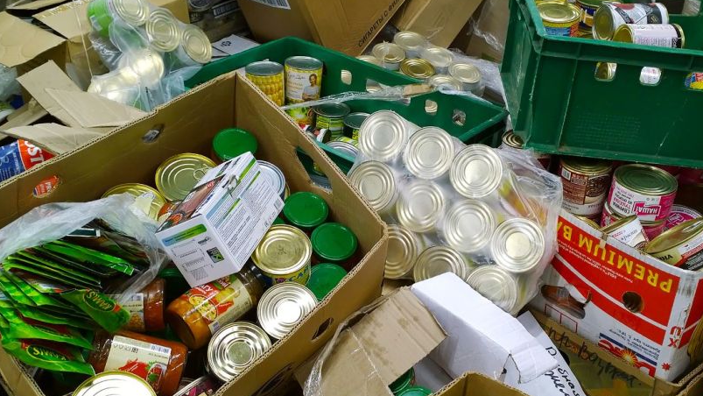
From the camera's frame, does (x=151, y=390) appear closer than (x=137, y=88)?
Yes

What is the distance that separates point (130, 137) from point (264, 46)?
0.78 meters

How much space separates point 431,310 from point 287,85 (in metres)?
0.99

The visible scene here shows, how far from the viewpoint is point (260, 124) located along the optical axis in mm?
1866

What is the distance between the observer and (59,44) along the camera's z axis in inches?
89.0

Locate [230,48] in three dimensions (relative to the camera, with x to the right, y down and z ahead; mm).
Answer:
(-406, -503, 2649)

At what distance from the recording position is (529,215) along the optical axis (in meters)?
1.83

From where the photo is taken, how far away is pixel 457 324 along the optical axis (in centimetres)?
158

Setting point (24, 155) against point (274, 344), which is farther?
point (24, 155)

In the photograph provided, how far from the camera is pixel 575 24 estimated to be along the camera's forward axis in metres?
1.87

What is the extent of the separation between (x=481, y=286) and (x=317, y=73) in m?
0.88

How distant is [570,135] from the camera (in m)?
1.74

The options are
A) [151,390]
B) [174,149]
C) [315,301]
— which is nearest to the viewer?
[151,390]

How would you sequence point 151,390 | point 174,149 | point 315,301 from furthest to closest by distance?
point 174,149
point 315,301
point 151,390

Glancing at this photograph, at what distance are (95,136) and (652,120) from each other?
1247mm

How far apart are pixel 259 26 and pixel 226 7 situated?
0.56 ft

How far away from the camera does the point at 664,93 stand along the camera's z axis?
164 centimetres

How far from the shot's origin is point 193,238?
1.47 meters

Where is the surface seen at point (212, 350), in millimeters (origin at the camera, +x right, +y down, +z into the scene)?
(-258, 282, 1460)

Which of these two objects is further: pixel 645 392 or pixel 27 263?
pixel 645 392

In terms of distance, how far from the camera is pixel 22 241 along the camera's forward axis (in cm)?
134

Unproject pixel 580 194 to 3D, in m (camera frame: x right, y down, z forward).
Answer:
(0.53, -0.01, 1.79)

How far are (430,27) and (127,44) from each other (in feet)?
3.49
